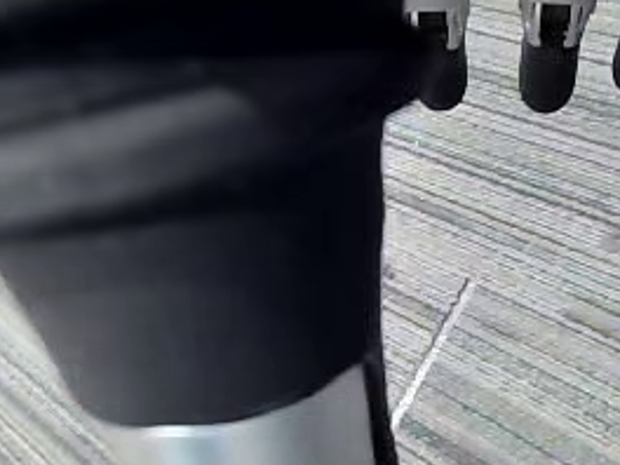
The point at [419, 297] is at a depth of 0.577 metres.
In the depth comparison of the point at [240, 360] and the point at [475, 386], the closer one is the point at [240, 360].
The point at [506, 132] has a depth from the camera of 0.595 metres.
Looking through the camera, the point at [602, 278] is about 0.491 metres away.
